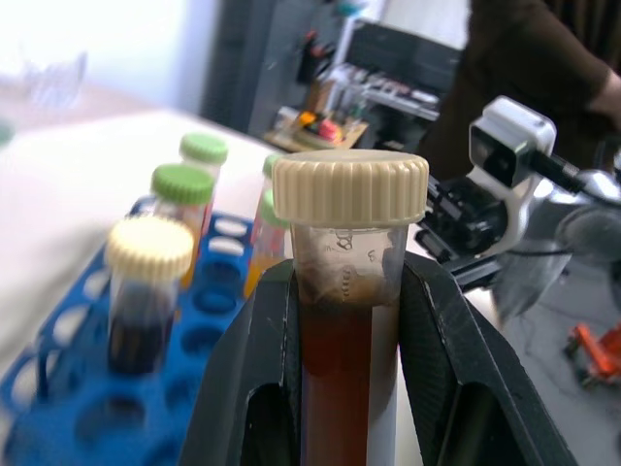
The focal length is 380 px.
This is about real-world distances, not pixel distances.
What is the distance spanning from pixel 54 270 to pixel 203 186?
16.6 cm

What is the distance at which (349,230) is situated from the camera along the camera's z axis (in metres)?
0.07

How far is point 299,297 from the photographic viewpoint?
0.280 feet

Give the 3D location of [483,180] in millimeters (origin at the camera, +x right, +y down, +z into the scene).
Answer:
(130, -40, 293)

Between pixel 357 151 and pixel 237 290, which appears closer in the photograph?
pixel 357 151

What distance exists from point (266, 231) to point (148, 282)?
93 millimetres

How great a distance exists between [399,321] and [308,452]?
41mm

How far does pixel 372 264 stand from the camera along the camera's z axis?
77mm

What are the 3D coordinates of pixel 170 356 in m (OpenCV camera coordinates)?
(-0.076, 0.066, 0.201)

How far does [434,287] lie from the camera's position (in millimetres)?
77

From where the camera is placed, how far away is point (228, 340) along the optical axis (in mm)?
68

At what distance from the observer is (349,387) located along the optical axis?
85 mm

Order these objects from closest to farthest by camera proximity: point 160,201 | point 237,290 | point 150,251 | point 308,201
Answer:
1. point 308,201
2. point 150,251
3. point 160,201
4. point 237,290

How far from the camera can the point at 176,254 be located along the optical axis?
164mm

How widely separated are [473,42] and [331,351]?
83.9 centimetres

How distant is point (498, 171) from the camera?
272mm

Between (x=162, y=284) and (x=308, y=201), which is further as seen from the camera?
(x=162, y=284)

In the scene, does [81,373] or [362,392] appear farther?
[81,373]

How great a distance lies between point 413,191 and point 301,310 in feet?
0.12

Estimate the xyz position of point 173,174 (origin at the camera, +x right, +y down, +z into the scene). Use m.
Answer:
(-0.083, -0.035, 0.226)

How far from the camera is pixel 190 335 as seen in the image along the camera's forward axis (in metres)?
0.22

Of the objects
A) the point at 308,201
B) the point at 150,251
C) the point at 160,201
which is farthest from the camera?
the point at 160,201

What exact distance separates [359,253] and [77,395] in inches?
6.57
